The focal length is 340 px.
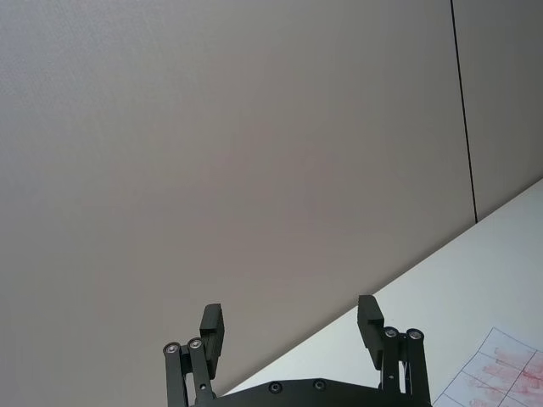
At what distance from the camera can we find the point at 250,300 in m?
0.396

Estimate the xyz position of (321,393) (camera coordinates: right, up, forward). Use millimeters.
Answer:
(15, -55, 97)

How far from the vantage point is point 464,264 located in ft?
1.512

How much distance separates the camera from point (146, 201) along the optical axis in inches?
12.70

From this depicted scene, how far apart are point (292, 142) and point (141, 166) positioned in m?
0.165

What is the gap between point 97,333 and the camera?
325 mm

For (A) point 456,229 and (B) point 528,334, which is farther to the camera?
(A) point 456,229

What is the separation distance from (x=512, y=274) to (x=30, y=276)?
53.0 centimetres

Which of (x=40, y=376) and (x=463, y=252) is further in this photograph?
(x=463, y=252)

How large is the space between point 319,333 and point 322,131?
0.255 metres

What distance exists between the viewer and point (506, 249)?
46.2cm

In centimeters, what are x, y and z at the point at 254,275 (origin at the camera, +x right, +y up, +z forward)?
(-1.9, -8.3, 39.3)

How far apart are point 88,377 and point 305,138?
1.111ft

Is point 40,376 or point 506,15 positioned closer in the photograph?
point 40,376

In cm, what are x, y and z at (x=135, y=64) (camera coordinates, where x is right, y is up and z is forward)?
(-12.1, 12.5, 29.5)

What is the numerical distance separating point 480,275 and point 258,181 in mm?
315

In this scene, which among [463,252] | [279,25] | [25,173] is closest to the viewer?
[25,173]

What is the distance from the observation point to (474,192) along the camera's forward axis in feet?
1.817

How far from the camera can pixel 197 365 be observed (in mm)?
125

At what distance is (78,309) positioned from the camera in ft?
1.028

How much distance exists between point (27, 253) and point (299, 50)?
1.087 feet

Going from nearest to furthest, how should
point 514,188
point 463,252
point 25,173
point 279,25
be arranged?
1. point 25,173
2. point 279,25
3. point 463,252
4. point 514,188

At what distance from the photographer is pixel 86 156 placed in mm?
292
